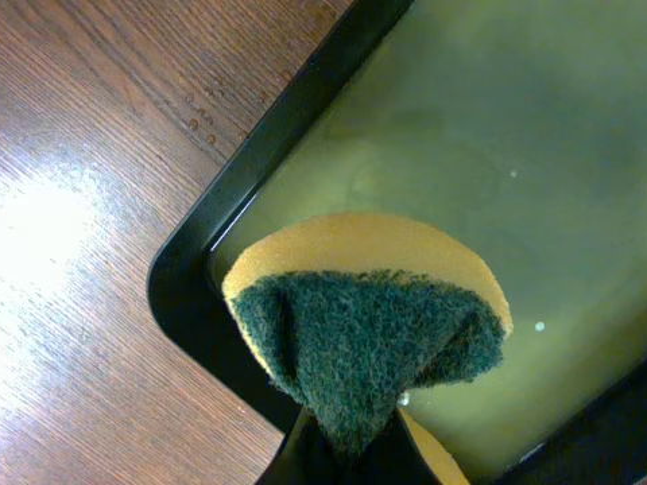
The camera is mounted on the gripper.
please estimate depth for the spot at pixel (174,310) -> 17.9 centimetres.
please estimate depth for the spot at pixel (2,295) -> 23.5 centimetres.
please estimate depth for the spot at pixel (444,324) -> 7.2 centimetres.
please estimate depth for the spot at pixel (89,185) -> 21.1 centimetres.
